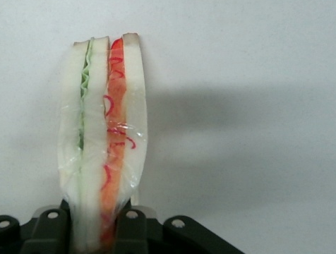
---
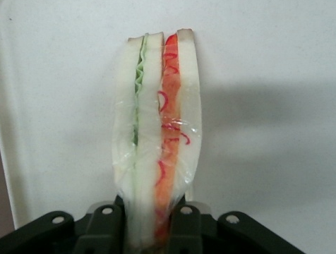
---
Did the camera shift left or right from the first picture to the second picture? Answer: left
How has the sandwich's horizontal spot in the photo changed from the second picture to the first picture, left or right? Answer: left
